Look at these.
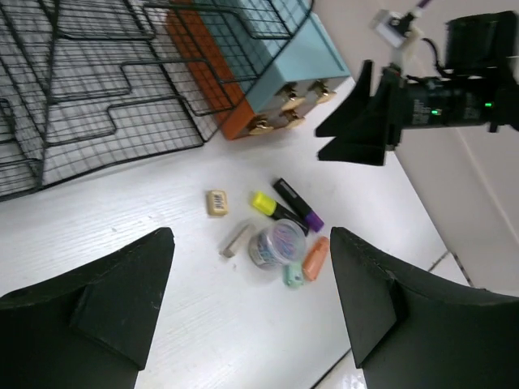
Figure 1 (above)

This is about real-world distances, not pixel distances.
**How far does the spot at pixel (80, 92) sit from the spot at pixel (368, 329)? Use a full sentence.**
The spot at pixel (80, 92) lies at a distance from the spot at pixel (368, 329) of about 42.4 centimetres.

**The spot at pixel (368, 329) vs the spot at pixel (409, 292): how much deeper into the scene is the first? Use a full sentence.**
In this image, the spot at pixel (368, 329) is behind the spot at pixel (409, 292) by roughly 2.7 centimetres.

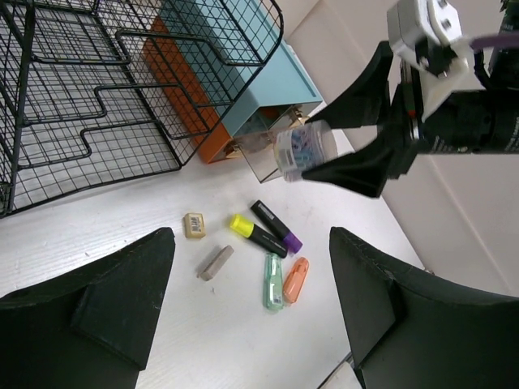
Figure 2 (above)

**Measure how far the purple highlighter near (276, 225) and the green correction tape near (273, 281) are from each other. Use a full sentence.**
The green correction tape near (273, 281) lies at a distance from the purple highlighter near (276, 225) of about 9.3 centimetres.

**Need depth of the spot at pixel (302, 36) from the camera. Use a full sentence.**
The z-distance from the camera to the spot at pixel (302, 36) is 88.6 centimetres.

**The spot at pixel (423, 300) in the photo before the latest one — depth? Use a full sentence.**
The scene depth at the spot at pixel (423, 300) in the photo before the latest one is 6.4 centimetres.

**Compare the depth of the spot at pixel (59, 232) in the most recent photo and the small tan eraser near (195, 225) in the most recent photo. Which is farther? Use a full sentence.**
Comparing how far the spot at pixel (59, 232) in the most recent photo and the small tan eraser near (195, 225) in the most recent photo are from the camera, the farther is the small tan eraser near (195, 225) in the most recent photo.

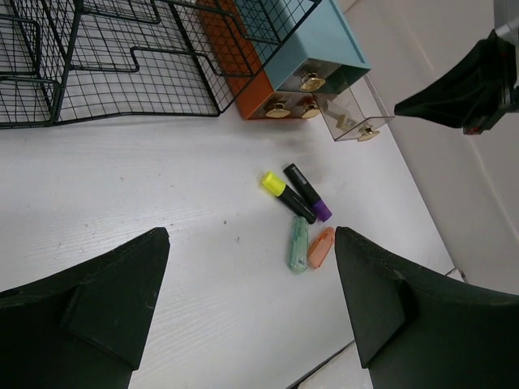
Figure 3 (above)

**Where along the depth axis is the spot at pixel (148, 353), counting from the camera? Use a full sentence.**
The range from the camera to the spot at pixel (148, 353) is 29.6 centimetres.

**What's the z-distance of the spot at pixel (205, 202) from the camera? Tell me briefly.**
The spot at pixel (205, 202) sits 39.7 centimetres from the camera.

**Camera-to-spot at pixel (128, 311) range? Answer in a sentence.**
The camera's distance to the spot at pixel (128, 311) comes out to 10.5 centimetres.

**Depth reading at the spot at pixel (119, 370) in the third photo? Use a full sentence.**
The range from the camera to the spot at pixel (119, 370) in the third photo is 9.9 centimetres.

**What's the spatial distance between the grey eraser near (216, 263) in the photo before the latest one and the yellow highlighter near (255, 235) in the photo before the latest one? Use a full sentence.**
The direct distance between the grey eraser near (216, 263) in the photo before the latest one and the yellow highlighter near (255, 235) in the photo before the latest one works out to 8.6 centimetres.

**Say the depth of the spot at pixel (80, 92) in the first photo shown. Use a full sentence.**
The range from the camera to the spot at pixel (80, 92) in the first photo shown is 38.7 centimetres.

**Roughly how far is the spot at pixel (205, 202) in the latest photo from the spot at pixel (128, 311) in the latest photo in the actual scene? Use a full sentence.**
The distance of the spot at pixel (205, 202) in the latest photo from the spot at pixel (128, 311) in the latest photo is about 29.5 centimetres.

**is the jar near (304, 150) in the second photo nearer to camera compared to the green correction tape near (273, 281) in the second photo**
Yes

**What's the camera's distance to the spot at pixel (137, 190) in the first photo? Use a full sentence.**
The z-distance from the camera to the spot at pixel (137, 190) in the first photo is 38.2 centimetres.

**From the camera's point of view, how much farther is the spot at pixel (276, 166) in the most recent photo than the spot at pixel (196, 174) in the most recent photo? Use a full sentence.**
From the camera, the spot at pixel (276, 166) in the most recent photo is more distant than the spot at pixel (196, 174) in the most recent photo by 9.4 centimetres.

